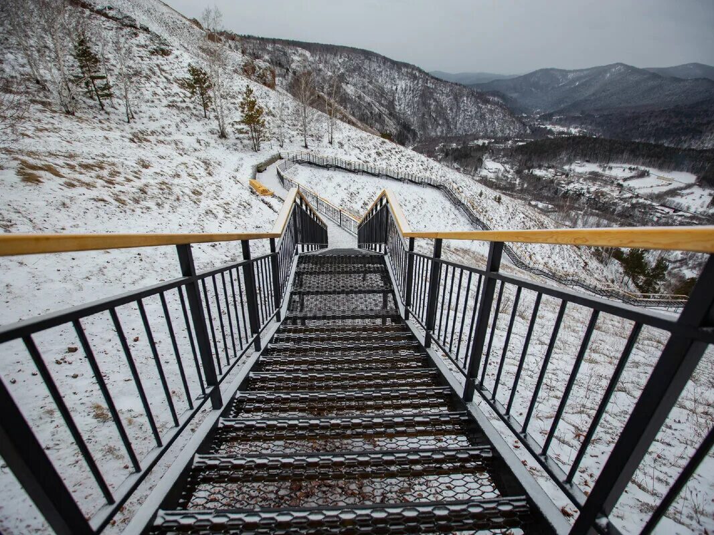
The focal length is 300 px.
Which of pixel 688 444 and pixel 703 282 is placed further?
pixel 688 444

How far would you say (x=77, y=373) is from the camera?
3359 millimetres

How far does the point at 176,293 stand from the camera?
18.2 feet

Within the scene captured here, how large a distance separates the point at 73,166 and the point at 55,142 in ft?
13.3

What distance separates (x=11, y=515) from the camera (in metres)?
2.06

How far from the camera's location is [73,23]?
24.5 meters

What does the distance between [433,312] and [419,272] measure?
0.77 metres

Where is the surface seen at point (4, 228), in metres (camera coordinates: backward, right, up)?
(-5.37, -6.27, 0.70)

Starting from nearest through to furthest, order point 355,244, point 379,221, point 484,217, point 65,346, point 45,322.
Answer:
point 45,322 < point 65,346 < point 379,221 < point 355,244 < point 484,217

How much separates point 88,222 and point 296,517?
7928 millimetres

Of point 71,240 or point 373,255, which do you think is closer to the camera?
point 71,240

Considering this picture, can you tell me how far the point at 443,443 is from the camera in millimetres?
2049

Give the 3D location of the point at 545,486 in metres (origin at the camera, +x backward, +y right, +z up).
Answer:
(-2.61, 1.65, -1.91)

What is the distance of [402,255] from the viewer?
4683 mm

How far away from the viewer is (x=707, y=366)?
633 cm

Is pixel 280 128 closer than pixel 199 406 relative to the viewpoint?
No

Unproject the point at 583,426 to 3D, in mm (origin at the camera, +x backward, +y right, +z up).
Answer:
(-3410, 2585, -1814)

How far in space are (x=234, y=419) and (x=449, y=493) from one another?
68.3 inches

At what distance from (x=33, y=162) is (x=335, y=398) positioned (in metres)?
10.7

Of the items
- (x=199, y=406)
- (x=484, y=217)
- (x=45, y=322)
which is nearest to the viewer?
(x=45, y=322)

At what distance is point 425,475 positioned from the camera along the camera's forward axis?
5.58 ft

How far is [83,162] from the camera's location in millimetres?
9349

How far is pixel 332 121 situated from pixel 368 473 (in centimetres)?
3697
